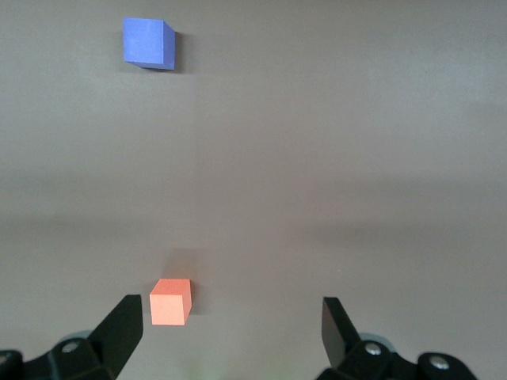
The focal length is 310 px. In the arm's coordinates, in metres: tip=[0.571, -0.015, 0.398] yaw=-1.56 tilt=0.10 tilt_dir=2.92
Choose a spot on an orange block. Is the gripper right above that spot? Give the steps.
Orange block: pixel (169, 296)
Where the gripper would land: (252, 176)
Error right in the picture: about -0.150 m
Error up in the picture: about -0.209 m
Picture right, in the arm's axes = (cos(yaw), sin(yaw)) = (cos(-1.56), sin(-1.56)) = (0.011, -1.000)
Picture up, in the arm's axes = (-sin(yaw), cos(yaw)) = (1.000, 0.011)
Move = error right * picture right + error up * picture up = -0.150 * (0.011, -1.000) + (-0.209) * (1.000, 0.011) = (-0.211, 0.148) m
Goal = tip + move = (0.571, -0.015) + (-0.211, 0.148) = (0.360, 0.133) m
Distance to move = sqrt((-0.211)^2 + 0.148^2) = 0.258 m
Lined up (within 0.02 m)? 0.258 >= 0.02, so no
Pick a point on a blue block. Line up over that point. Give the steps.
Blue block: pixel (148, 39)
Where the gripper would land: (252, 176)
Error right in the picture: about -0.149 m
Error up in the picture: about 0.218 m
Picture right, in the arm's axes = (cos(yaw), sin(yaw)) = (cos(-1.56), sin(-1.56)) = (0.011, -1.000)
Picture up, in the arm's axes = (-sin(yaw), cos(yaw)) = (1.000, 0.011)
Move = error right * picture right + error up * picture up = -0.149 * (0.011, -1.000) + 0.218 * (1.000, 0.011) = (0.216, 0.151) m
Goal = tip + move = (0.571, -0.015) + (0.216, 0.151) = (0.787, 0.136) m
Distance to move = sqrt(0.216^2 + 0.151^2) = 0.264 m
Lined up to begin with (within 0.02 m)? 0.264 >= 0.02, so no
